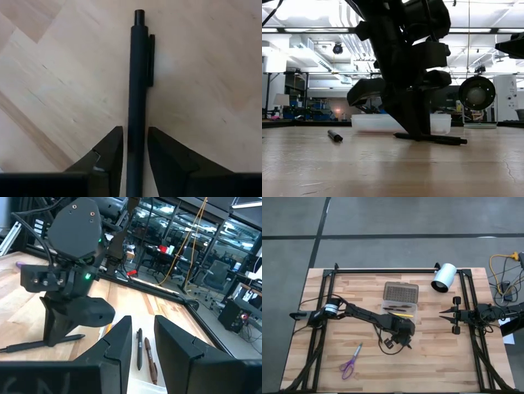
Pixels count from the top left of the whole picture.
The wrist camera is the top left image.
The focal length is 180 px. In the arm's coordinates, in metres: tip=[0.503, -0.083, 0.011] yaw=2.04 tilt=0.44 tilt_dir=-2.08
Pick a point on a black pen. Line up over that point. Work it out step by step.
Black pen: at (137, 78)
Going straight down, the gripper lands at: (136, 134)
Offset right in the picture: about 0.004 m
Offset up in the picture: about 0.032 m
Picture right, in the arm's axes = (cos(yaw), sin(yaw)) = (cos(2.04), sin(2.04)) = (-0.452, 0.892)
Picture up, in the arm's axes = (-sin(yaw), cos(yaw)) = (-0.892, -0.452)
Move = offset right * picture right + offset up * picture up = 0.004 * (-0.452, 0.892) + 0.032 * (-0.892, -0.452) = (-0.030, -0.011) m
Goal = tip + move = (0.503, -0.083) + (-0.030, -0.011) = (0.473, -0.094) m
Distance to move = sqrt((-0.030)^2 + (-0.011)^2) = 0.032 m
Lined up already (within 0.02 m)? 0.032 >= 0.02, so no
